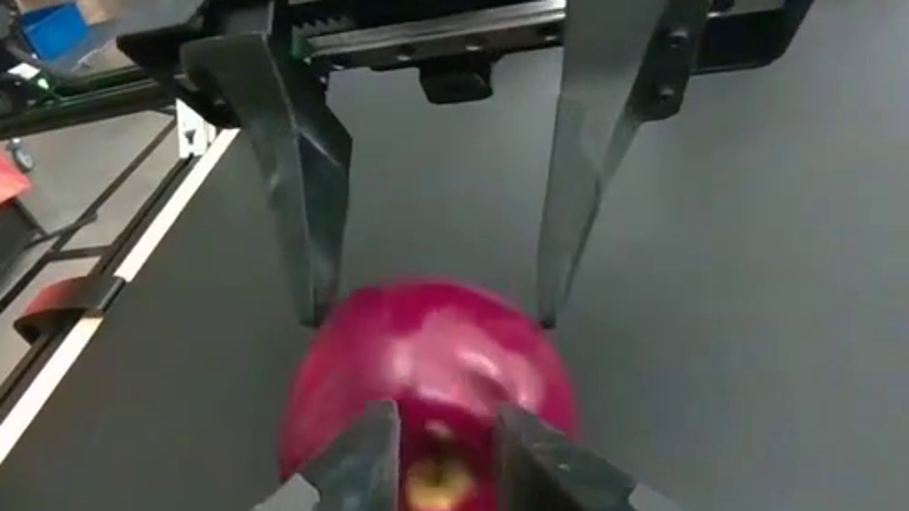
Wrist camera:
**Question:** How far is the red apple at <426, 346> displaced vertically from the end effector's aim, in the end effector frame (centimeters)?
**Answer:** Up by 0.7 centimetres.

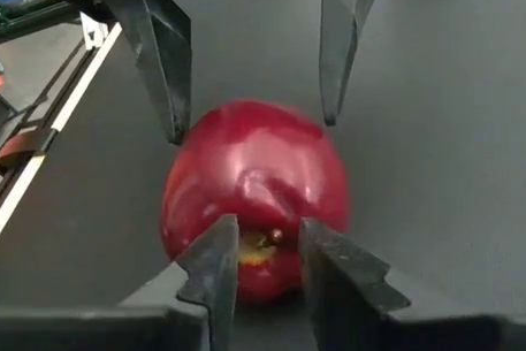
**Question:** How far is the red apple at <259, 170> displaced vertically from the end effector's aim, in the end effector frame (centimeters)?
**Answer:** Up by 1.2 centimetres.

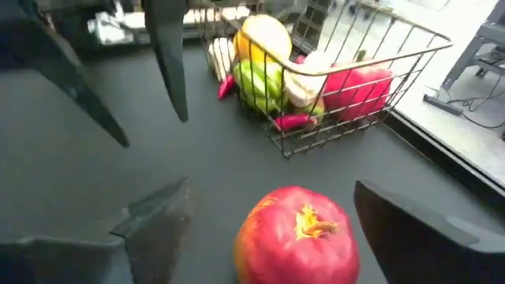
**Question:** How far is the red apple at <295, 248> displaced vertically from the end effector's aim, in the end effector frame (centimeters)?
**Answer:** Down by 4.8 centimetres.

